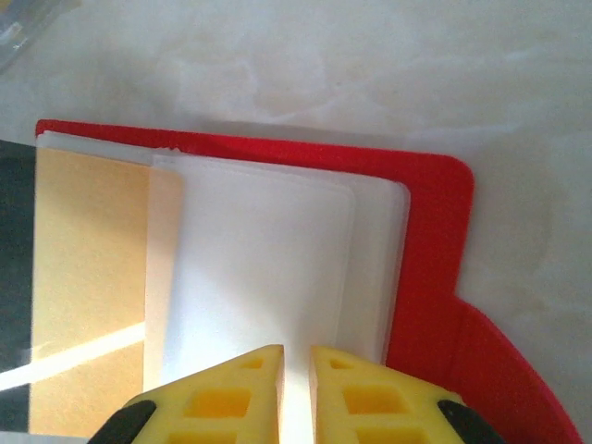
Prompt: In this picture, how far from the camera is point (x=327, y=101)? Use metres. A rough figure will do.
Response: Roughly 0.08 metres from the viewpoint.

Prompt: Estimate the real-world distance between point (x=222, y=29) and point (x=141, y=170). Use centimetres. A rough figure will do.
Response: I get 4 centimetres.

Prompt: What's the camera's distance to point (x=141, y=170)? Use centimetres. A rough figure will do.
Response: About 10 centimetres from the camera.

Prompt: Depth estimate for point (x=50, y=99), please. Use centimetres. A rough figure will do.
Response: Maybe 14 centimetres.

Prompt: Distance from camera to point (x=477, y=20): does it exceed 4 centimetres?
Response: Yep.

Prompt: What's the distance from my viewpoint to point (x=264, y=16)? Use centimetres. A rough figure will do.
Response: That's 9 centimetres.

